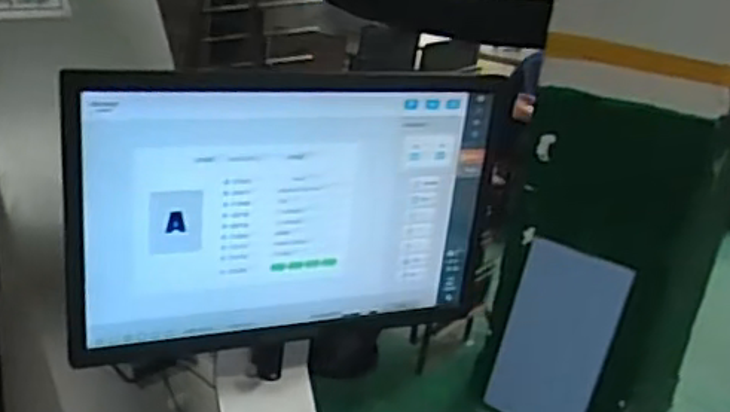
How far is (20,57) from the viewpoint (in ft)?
3.156

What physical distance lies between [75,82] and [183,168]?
0.118m

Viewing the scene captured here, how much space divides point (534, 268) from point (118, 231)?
2304mm

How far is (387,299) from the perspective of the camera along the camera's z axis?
878 mm

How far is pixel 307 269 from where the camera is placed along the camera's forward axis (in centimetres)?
82.1

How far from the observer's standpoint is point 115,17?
1.029 metres

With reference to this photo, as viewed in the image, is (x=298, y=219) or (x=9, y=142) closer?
(x=298, y=219)

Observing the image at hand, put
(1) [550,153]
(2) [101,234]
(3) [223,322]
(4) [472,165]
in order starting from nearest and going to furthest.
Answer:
1. (2) [101,234]
2. (3) [223,322]
3. (4) [472,165]
4. (1) [550,153]

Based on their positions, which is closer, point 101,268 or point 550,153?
point 101,268

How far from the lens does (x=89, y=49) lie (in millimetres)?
1024

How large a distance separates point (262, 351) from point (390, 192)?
219 millimetres

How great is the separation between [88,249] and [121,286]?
46 mm

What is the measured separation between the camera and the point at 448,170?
86.9 centimetres

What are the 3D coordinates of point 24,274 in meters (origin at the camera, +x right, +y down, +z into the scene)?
(-0.396, 0.079, 0.928)

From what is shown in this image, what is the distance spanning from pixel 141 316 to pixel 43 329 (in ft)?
0.855

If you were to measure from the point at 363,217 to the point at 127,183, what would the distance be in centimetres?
24.3

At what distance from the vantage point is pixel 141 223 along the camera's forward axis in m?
0.718

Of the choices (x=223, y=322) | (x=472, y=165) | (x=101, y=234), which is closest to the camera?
(x=101, y=234)

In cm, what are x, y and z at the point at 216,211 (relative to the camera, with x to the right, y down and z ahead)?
(-13.7, 0.6, 75.1)

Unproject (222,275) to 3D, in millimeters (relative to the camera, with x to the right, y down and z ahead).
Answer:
(-136, 66, 772)

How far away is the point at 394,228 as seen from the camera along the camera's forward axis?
2.819 ft

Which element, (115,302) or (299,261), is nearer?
(115,302)

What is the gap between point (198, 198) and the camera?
0.738m
